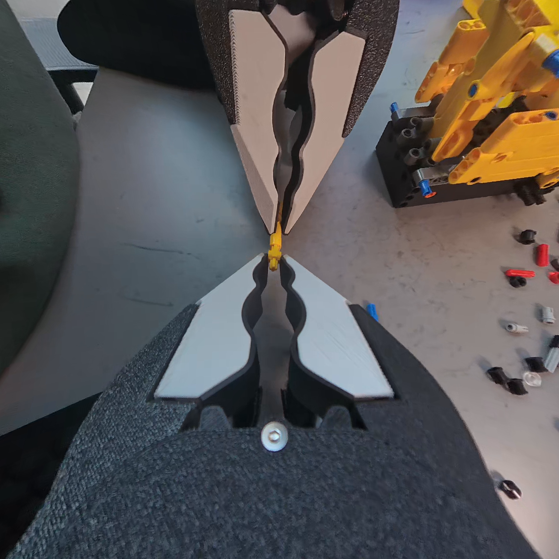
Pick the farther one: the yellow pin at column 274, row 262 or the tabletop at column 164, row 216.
The tabletop
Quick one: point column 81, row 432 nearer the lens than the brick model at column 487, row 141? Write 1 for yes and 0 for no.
1
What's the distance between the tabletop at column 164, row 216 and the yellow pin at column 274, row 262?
Approximately 3.7 inches
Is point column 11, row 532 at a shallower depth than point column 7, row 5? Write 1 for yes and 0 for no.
1
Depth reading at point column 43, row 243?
Approximately 6.0 inches
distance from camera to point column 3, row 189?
Approximately 5.4 inches
